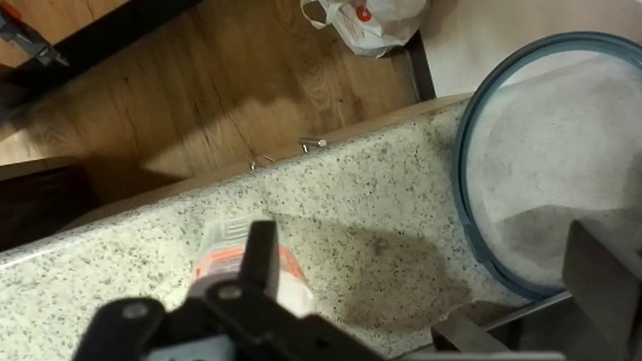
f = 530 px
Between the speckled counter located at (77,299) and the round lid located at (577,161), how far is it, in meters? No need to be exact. From the round lid located at (577,161) to the speckled counter located at (77,299) it is 0.54m.
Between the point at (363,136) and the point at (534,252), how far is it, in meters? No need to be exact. From the point at (534,252) to the point at (363,136) it is 0.23m.
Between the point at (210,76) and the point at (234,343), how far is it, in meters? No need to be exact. From the point at (234,343) to the point at (210,76) it is 1.30m.
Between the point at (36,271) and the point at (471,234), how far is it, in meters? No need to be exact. From the point at (471,234) to the point at (36,271) it is 0.43m.
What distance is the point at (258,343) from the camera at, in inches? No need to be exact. In this image, the depth of the point at (258,343) is roughly 4in.
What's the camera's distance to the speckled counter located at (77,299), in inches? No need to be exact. The speckled counter located at (77,299) is at a depth of 20in.
